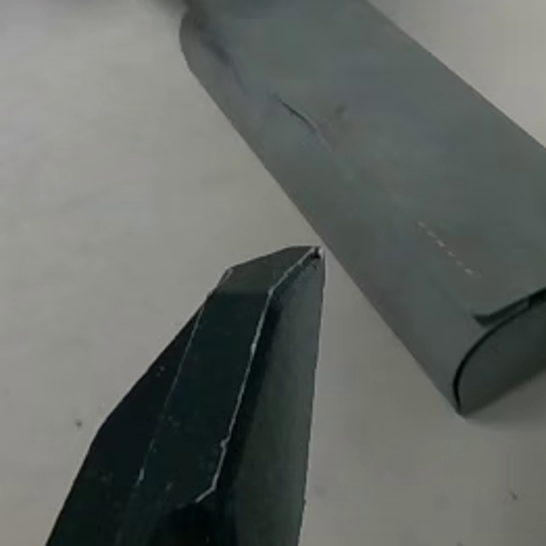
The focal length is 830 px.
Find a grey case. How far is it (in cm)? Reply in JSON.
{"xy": [497, 263], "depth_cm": 16.3}
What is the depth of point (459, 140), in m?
0.19
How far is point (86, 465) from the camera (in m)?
0.07
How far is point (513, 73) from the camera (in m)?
0.25
